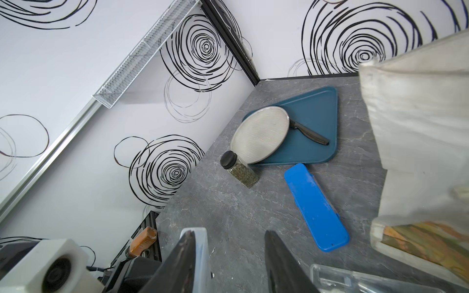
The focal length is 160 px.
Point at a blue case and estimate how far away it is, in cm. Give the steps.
Pixel: (328, 230)
Edges: (302, 214), (328, 200)
Size in pixels = √((328 - 302)² + (214 - 200)²) = 30 px
True size ≈ 5.0 cm
Distance from the camera = focal length × true size / size in pixels = 160 × 5.0 / 30 = 26.7 cm
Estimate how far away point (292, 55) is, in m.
0.56
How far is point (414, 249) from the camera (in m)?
0.21
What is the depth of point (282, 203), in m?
0.36
